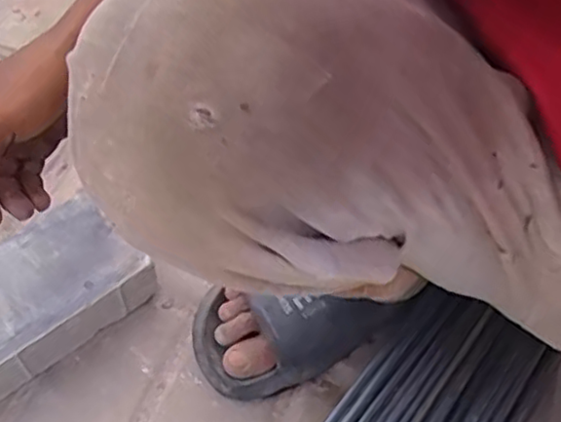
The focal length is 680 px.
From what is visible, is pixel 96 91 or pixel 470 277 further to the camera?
pixel 470 277

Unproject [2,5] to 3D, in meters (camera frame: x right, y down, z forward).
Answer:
(-0.351, -0.260, 0.835)

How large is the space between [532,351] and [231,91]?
0.452 m

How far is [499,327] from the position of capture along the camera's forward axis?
0.578 metres

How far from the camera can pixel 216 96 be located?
200 mm

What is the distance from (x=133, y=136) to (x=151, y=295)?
0.420m

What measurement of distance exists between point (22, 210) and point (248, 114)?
28.4 centimetres

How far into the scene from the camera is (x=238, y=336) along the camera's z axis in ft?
1.886

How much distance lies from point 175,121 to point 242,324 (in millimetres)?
390

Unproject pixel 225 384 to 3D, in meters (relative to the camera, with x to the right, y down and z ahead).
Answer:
(-0.046, 0.145, 0.556)

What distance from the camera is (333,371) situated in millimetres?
584

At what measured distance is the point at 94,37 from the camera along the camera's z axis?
0.231 meters

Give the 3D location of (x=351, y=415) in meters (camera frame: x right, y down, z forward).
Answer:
(0.054, 0.158, 0.524)

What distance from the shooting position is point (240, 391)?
21.88 inches

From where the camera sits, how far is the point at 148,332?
60.4 cm

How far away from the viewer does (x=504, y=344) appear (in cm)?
57.1

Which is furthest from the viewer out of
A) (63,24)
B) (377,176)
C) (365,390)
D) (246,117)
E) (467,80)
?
(365,390)

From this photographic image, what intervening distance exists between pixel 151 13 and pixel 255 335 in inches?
15.58

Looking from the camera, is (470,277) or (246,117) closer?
(246,117)

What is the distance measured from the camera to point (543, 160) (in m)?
0.333

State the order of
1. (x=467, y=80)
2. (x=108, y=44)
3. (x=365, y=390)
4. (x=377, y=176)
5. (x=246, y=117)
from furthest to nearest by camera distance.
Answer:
(x=365, y=390) > (x=467, y=80) > (x=377, y=176) > (x=108, y=44) > (x=246, y=117)

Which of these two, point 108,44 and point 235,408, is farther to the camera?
point 235,408

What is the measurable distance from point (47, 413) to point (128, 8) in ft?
1.419
